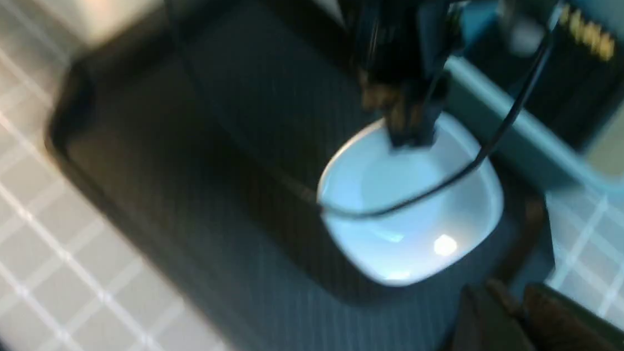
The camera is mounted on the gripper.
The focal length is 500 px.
The surface at [515, 272] from the surface at [253, 307], distance in cm? No need to be exact. 24
If you measured straight from the surface at [156, 293] to the surface at [583, 119] with a ruler, what would you get in cm? No need to be exact. 47
What is the depth value of the surface at [428, 123] in cm? No need to be exact. 35
does the surface at [253, 307] sit closer to the lens than the surface at [278, 49] does Yes
How far back from the lens is the surface at [583, 119] in cm? No need to be exact. 55
What's the depth of the surface at [110, 297] in this frame in cm? No need to be exact. 41
How far from the camera would you say the surface at [515, 272] is in cm? No need to be exact. 46
